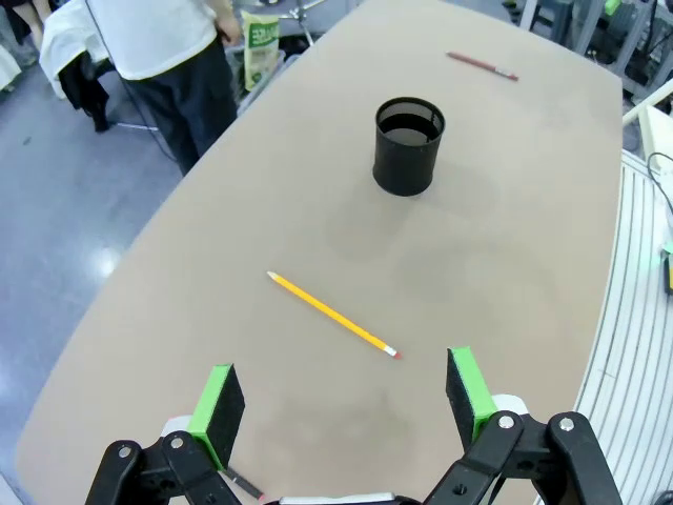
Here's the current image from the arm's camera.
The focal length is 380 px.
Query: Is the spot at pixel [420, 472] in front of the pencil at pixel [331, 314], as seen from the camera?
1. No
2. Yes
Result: 2
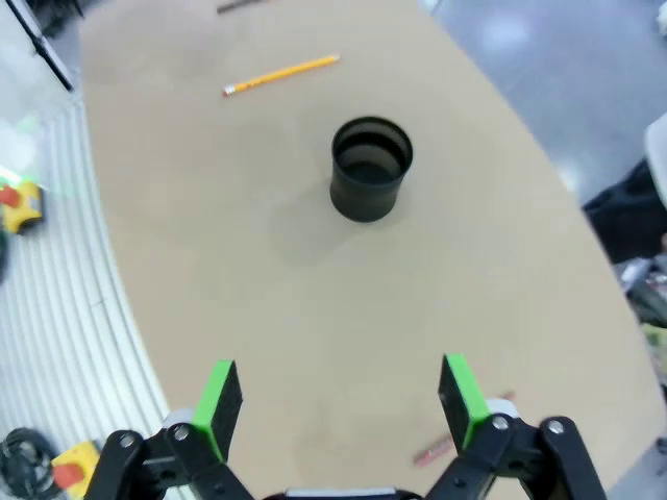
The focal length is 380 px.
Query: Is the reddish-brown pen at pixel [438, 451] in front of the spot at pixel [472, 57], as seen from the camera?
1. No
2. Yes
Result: 2
